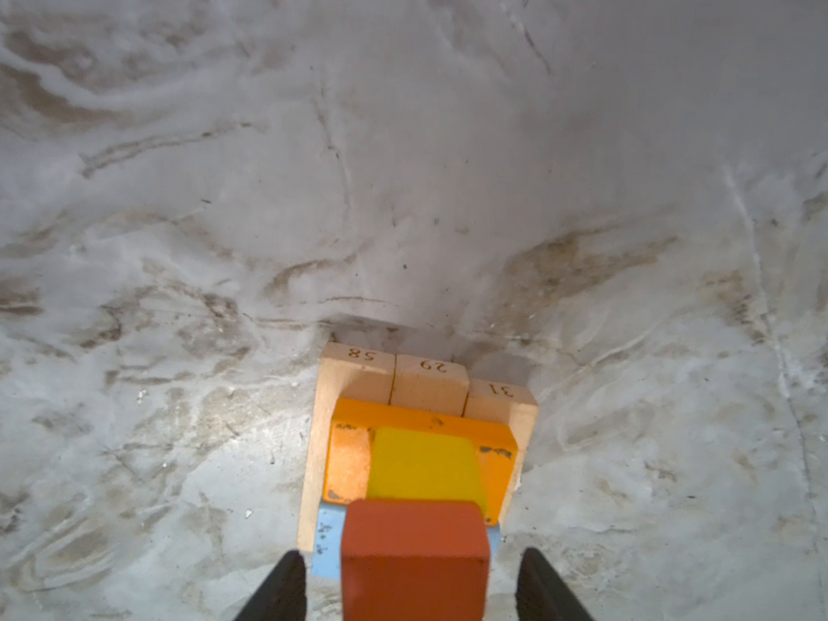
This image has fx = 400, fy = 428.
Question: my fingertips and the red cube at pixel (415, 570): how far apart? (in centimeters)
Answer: Approximately 2.0 cm.

